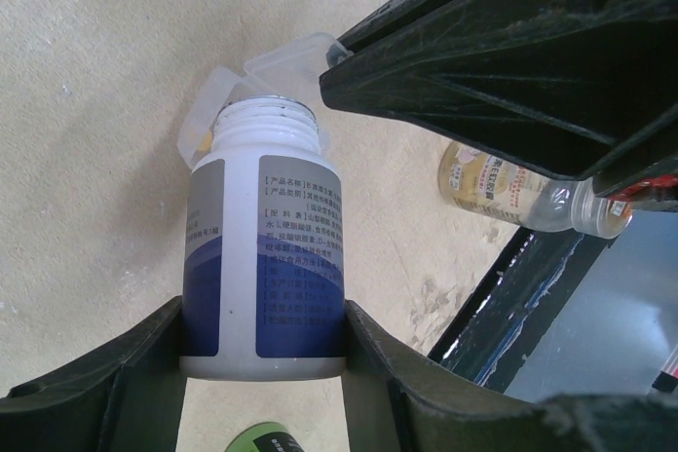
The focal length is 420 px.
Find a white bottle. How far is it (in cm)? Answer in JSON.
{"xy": [262, 314], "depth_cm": 10.8}
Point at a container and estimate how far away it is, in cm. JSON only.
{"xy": [495, 189], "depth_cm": 23.9}
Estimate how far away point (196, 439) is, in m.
0.235
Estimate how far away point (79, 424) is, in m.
0.063
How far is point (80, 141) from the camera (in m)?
0.163
